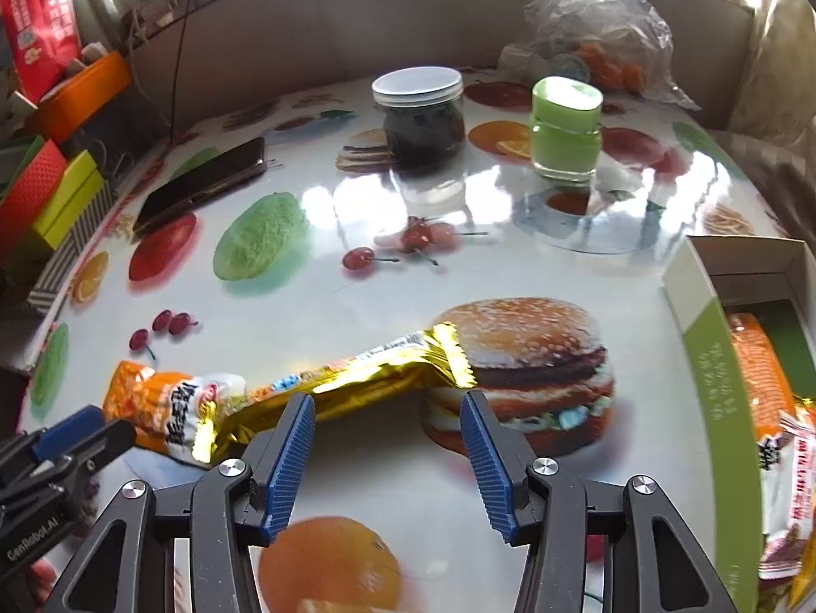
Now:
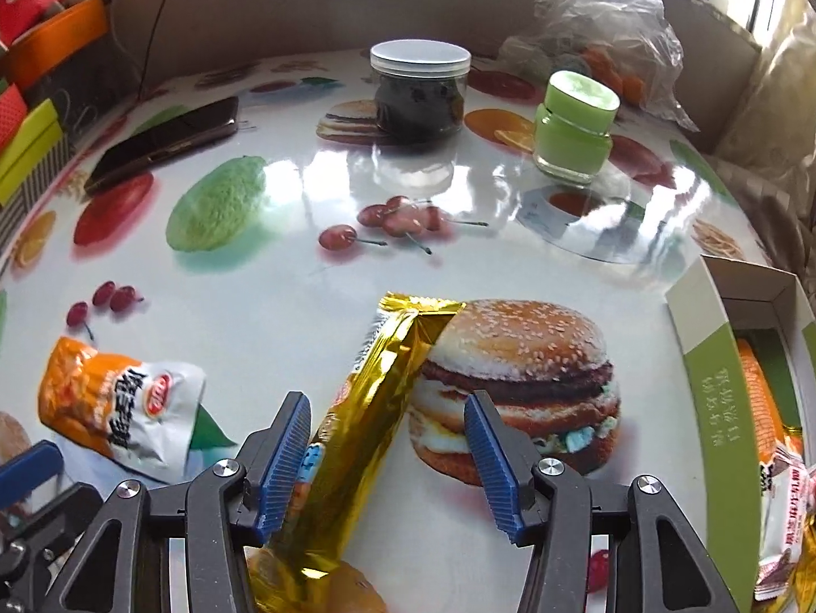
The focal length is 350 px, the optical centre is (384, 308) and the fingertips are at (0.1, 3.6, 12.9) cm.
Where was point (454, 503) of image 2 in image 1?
[458, 473]
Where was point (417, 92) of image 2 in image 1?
[419, 118]
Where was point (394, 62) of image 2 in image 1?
[392, 96]
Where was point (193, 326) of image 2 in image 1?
[240, 342]
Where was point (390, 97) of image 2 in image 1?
[396, 125]
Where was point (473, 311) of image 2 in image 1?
[474, 311]
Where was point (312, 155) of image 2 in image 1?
[334, 186]
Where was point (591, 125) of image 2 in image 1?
[577, 126]
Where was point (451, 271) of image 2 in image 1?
[456, 278]
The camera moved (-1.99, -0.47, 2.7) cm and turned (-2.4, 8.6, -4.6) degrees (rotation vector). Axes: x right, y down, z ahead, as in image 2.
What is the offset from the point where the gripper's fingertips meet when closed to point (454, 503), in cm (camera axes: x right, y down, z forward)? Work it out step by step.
In image 1: (458, 473)
Lens distortion: large, but it has little effect on this depth
Without the rotation = (458, 473) rotated by (2.4, -8.6, 4.6) degrees = (391, 456)
Disparity in x = 391 - 454 = -63 px
Pixels from centre = 391 - 384 = 7 px
Depth = (focal length × move right - pixels from centre × move ahead) / disparity = (350 × (-1.99) - 7 × 2.7) / (-63) = (-696.5 - 18.9) / (-63) = -715.4 / (-63) = 11.4 cm
Right of the camera ≈ 2.6 cm
Down from the camera ≈ 7.3 cm
Offset = (right, down, depth) - fingertips = (2.6, 7.3, 11.4) - (0.1, 3.6, 12.9) = (2.5, 3.7, -1.5) cm
Between the fingers? no
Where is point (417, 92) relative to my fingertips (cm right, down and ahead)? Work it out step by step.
In image 1: (419, 118)
Lens distortion: large, but it has little effect on this depth
Without the rotation = (419, 118) rotated by (2.4, -8.6, 4.6) degrees = (383, 101)
Disparity in x = 383 - 417 = -34 px
Pixels from centre = 383 - 384 = -1 px
Depth = (focal length × move right - pixels from centre × move ahead) / disparity = (350 × (-1.99) - (-1) × 2.7) / (-34) = (-696.5 - (-2.7)) / (-34) = -693.8 / (-34) = 20.4 cm
Right of the camera ≈ 2.3 cm
Down from the camera ≈ -14.6 cm
Offset = (right, down, depth) - fingertips = (2.3, -14.6, 20.4) - (0.1, 3.6, 12.9) = (2.2, -18.2, 7.5) cm
Between the fingers? no
